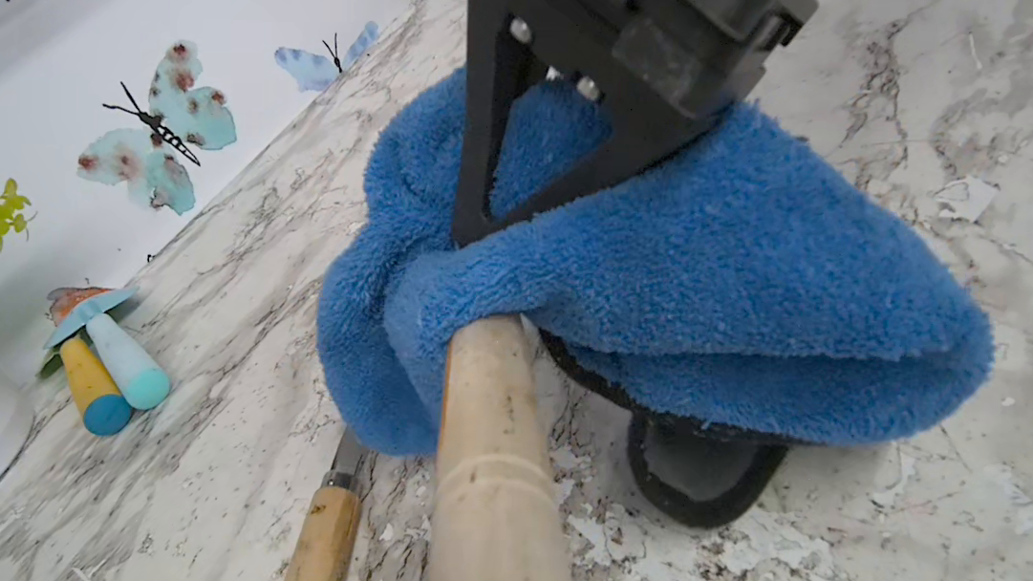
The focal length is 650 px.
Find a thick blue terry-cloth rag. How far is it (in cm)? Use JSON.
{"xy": [727, 283], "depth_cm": 14.4}
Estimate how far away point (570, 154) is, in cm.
16.3
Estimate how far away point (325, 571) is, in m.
0.24
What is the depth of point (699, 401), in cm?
17.0
